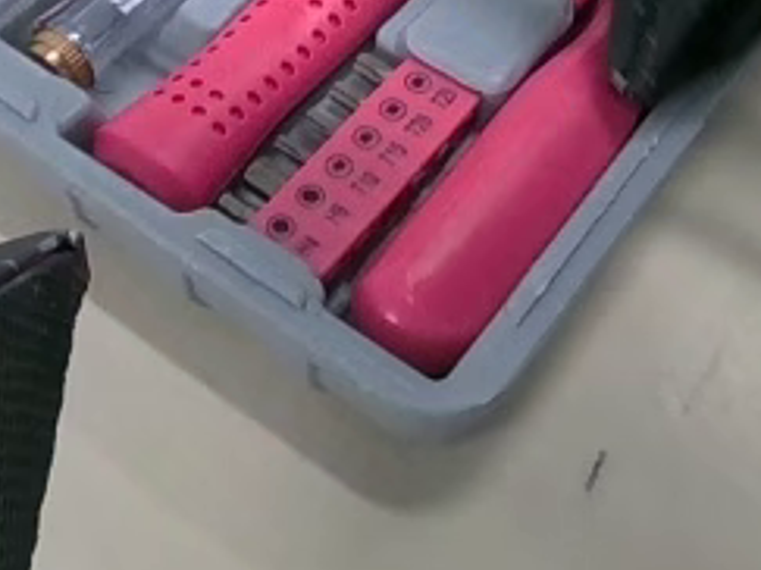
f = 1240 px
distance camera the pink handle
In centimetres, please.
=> Roughly 20.3 centimetres.
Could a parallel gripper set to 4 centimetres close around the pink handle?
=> Yes.
